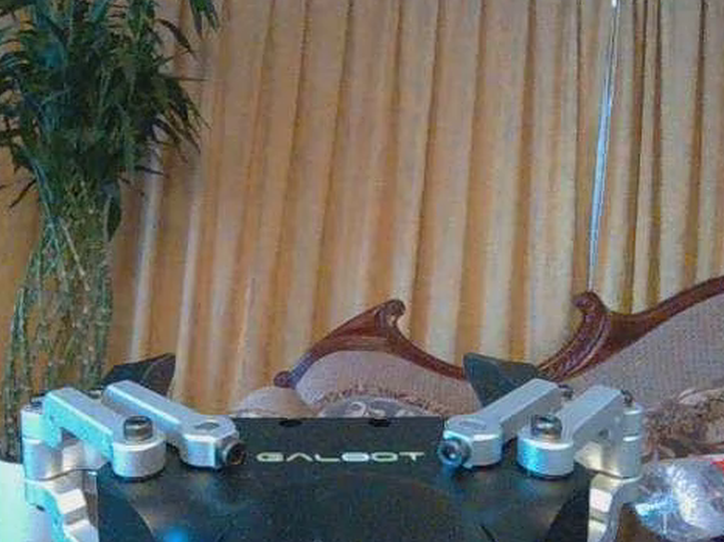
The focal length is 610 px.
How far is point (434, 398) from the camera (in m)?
1.667
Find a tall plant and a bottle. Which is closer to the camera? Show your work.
Tall plant: pixel (86, 95), depth ~ 184.7 cm
Bottle: pixel (693, 499), depth ~ 48.8 cm
Compare the depths: 48.8 < 184.7
Closer: bottle
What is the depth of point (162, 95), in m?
1.910
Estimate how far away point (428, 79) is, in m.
2.407
